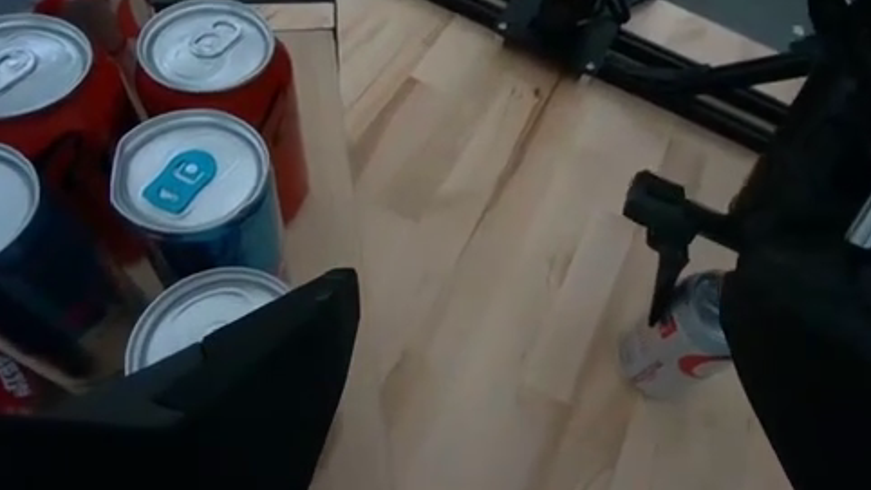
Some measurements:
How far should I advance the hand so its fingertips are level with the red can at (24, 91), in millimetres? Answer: About 124 mm, forward only.
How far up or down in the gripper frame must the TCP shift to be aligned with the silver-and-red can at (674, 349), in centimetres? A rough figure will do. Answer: Shift 19 cm down.
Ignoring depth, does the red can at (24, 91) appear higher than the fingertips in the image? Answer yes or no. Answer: Yes.
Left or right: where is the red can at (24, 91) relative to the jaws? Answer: Looks like left.
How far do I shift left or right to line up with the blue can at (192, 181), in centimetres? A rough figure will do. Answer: Around 11 cm left.
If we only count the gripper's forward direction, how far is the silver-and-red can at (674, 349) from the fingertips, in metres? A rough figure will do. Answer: Looks like 0.26 m.
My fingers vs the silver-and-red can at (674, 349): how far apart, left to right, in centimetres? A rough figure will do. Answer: Looks like 12 cm right.
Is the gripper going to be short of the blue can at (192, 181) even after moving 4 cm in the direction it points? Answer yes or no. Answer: yes
